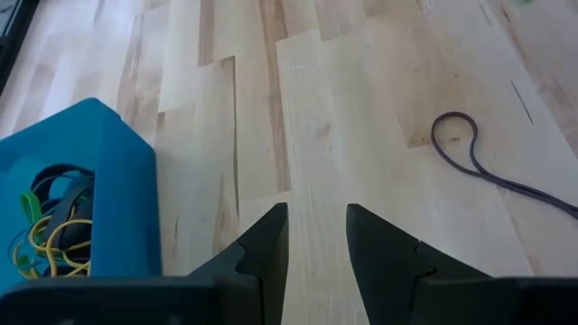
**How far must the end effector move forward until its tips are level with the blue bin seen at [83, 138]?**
5.7 in

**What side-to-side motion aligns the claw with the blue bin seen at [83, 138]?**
left by 7.5 in

